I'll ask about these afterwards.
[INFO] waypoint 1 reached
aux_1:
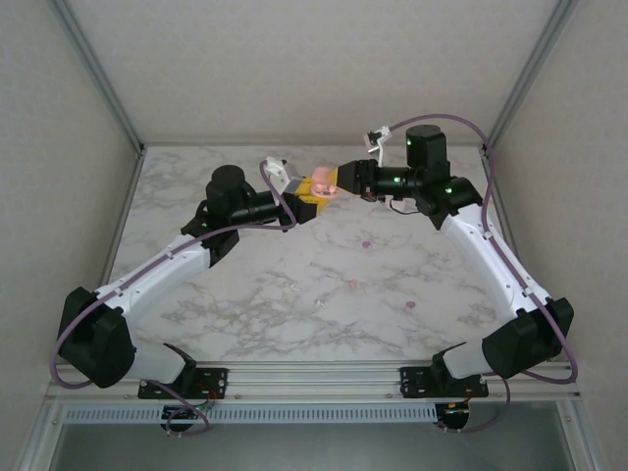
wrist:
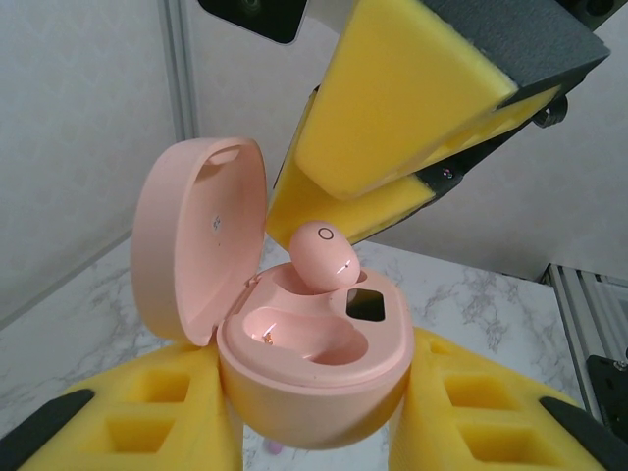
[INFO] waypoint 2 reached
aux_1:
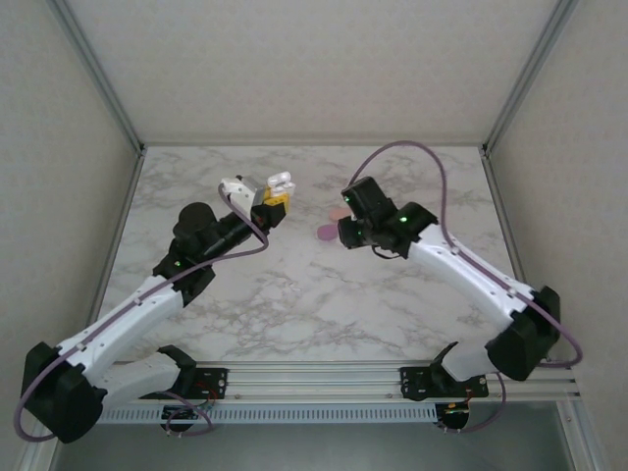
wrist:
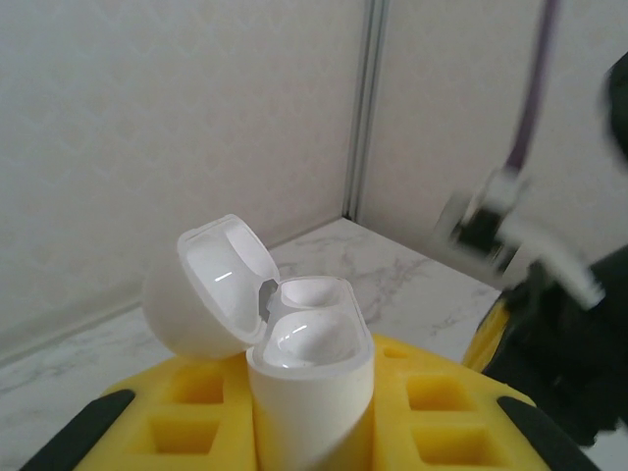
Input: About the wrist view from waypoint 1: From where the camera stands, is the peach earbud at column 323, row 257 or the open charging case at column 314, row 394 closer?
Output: That would be the open charging case.
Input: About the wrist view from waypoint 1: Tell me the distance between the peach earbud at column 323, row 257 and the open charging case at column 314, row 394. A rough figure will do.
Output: It comes to 0.04 m.
